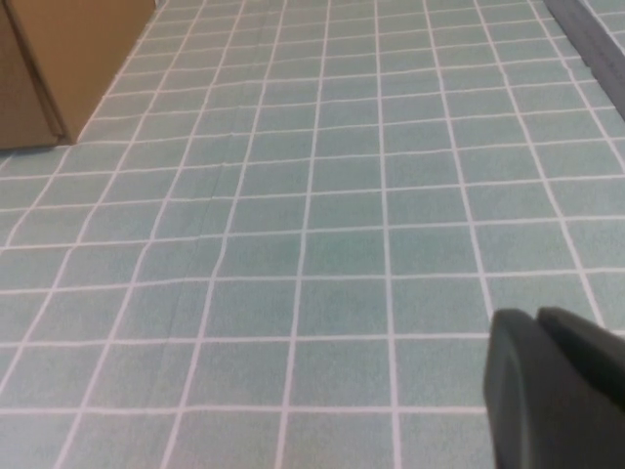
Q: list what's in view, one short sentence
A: A pale green tiled surface with light grout lines, a brown boxy object at the top left, a grey strip at the top right and a dark gripper part at the bottom right.
Q: The dark strip at 596,40 is how far from the camera? In centimetres, please.
A: 49.3
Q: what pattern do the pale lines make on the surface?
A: A grid
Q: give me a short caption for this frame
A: Wrist camera view of a tiled surface
Q: How far do you reckon the dark strip at 596,40 is from the spot at 108,105? In centimetres, please.
A: 41.5
